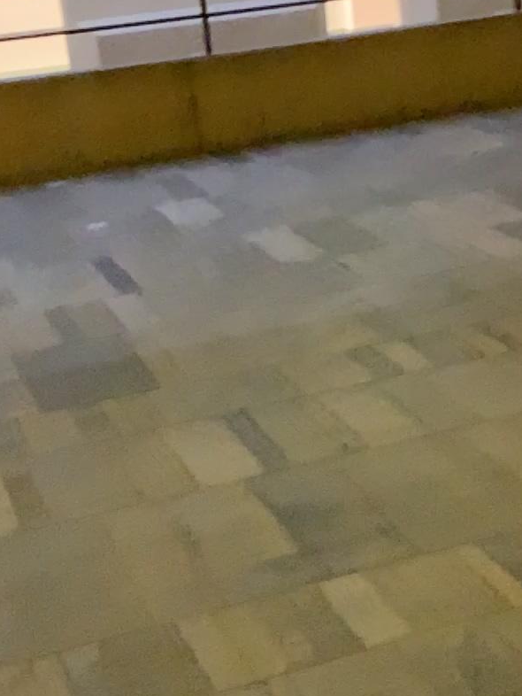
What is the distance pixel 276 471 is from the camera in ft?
11.5

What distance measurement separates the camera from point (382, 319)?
15.1ft

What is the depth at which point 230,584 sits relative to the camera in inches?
117

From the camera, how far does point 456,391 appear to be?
3.90 metres

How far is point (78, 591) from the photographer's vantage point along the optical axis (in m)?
3.02
